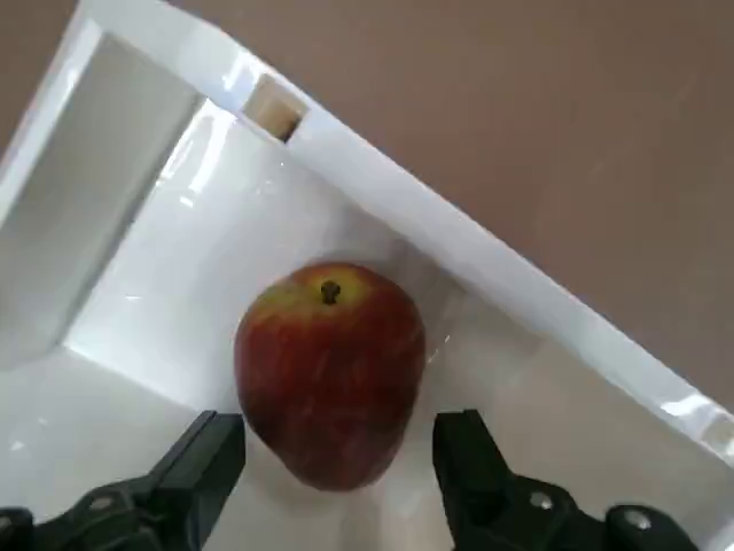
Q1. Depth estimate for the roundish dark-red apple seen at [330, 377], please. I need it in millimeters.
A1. The camera is 140 mm from the roundish dark-red apple seen at [330, 377].

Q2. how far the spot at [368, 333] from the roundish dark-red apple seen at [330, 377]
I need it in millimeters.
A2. 19 mm or so.

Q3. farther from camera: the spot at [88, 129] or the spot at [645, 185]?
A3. The spot at [645, 185] sits farther back.

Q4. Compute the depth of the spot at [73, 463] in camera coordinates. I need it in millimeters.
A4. Close to 151 mm.

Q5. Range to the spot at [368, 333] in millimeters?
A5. The camera is 147 mm from the spot at [368, 333].

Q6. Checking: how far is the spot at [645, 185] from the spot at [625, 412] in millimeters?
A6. Close to 112 mm.

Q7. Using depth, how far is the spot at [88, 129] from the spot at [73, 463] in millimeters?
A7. They're about 112 mm apart.

